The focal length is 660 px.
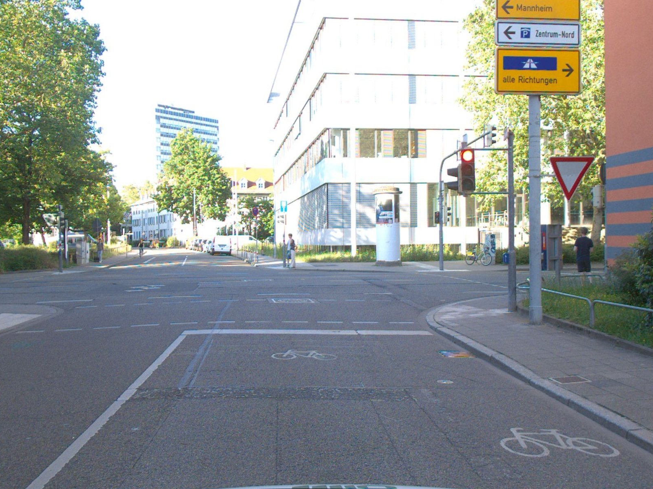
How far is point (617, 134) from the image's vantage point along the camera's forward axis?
56.0 feet

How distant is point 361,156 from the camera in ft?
171

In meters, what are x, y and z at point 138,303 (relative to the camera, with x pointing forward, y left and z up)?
(16.45, 4.72, -1.42)

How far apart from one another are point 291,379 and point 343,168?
40305 mm

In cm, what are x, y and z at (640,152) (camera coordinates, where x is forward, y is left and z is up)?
(1618, -760, 214)

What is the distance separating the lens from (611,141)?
1731 centimetres

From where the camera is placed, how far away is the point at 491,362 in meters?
8.89

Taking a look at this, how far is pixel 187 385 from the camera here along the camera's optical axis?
708 centimetres

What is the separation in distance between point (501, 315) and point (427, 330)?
200cm

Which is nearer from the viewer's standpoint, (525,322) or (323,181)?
(525,322)

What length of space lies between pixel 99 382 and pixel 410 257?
112 feet

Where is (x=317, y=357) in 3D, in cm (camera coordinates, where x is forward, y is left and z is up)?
(887, 12, -145)

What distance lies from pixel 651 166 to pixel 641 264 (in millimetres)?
6905

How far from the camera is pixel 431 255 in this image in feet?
134

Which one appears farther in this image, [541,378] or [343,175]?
[343,175]

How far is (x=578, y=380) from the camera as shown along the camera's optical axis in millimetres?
7353

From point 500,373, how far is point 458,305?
749cm

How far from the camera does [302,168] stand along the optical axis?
61.9 metres

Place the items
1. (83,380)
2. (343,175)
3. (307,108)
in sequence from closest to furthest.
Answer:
(83,380) < (343,175) < (307,108)

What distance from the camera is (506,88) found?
1121 centimetres

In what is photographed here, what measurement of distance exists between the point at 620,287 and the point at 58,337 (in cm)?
995

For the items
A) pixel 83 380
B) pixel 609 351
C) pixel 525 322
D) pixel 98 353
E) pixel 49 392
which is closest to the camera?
pixel 49 392

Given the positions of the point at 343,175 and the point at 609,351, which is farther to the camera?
the point at 343,175
